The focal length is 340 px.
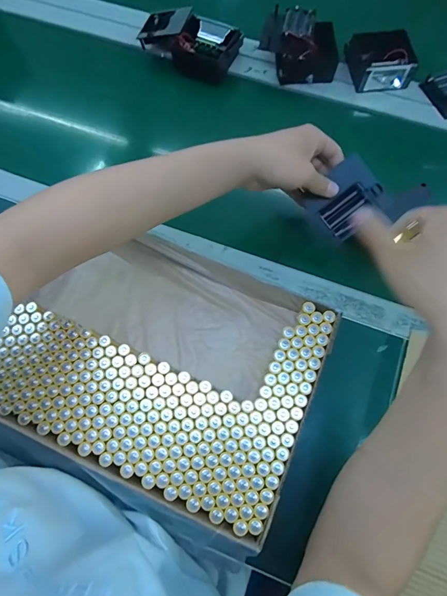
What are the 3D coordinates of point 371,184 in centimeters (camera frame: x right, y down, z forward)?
(17.6, -13.4, 40.7)

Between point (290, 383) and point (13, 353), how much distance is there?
1.016ft

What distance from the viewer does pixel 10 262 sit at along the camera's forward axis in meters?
0.309

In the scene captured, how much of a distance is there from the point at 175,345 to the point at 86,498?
7.23 inches

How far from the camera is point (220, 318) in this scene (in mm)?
431

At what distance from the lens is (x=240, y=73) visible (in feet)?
1.905

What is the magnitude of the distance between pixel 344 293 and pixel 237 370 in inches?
6.82

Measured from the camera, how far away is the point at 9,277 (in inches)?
12.34

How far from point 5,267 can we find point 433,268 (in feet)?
1.166

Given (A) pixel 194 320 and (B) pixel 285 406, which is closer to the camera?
(B) pixel 285 406

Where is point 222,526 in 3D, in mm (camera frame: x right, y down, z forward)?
(-1, 221, 327)

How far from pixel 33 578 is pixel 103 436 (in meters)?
0.135

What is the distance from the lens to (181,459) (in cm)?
34.2

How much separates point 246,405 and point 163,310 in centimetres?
15.8

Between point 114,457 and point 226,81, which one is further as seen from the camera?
point 226,81

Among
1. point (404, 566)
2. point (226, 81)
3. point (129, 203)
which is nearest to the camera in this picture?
point (404, 566)

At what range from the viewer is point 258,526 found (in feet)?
1.060

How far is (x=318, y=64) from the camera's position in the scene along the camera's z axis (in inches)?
21.95

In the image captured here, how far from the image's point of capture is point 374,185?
40.7 cm

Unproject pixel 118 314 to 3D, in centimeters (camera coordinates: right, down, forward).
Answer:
(-13.5, 2.2, 43.8)

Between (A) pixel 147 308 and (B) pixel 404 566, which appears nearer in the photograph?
(B) pixel 404 566

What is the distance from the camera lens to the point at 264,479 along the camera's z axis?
0.335 metres

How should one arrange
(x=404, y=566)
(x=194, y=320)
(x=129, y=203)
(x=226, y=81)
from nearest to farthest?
(x=404, y=566) < (x=129, y=203) < (x=194, y=320) < (x=226, y=81)
